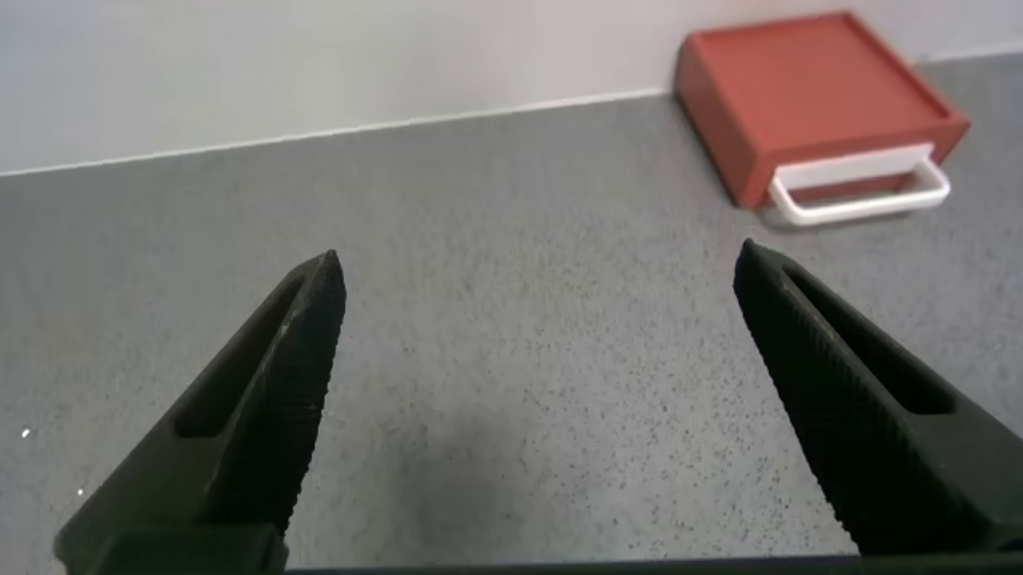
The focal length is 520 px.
Input: What's the real length of the white handle at 886,162, longest dimension?
Output: Approx. 6.2 inches
